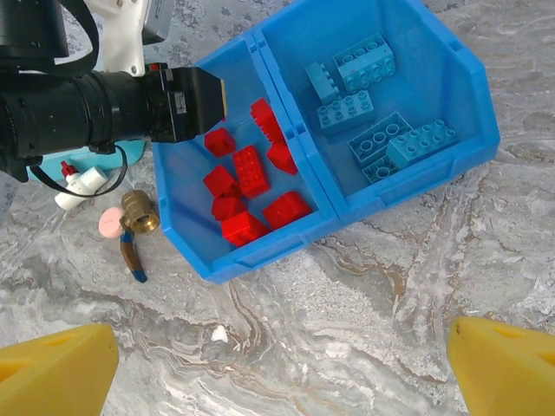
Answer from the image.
Measured from the gripper's fingertips, which is closer: the bright blue open-top plastic bin seen at x=438, y=82 or the brass fitting?
Answer: bright blue open-top plastic bin
Within the camera frame, is the studded blue brick seen at x=413, y=146 situated up or down from the bright blue open-top plastic bin seen at x=438, y=82?
Answer: down
Answer right or left: where is the bright blue open-top plastic bin seen at x=438, y=82 relative to the hollow-side-up blue brick seen at x=351, y=112 in the photo?
Answer: right
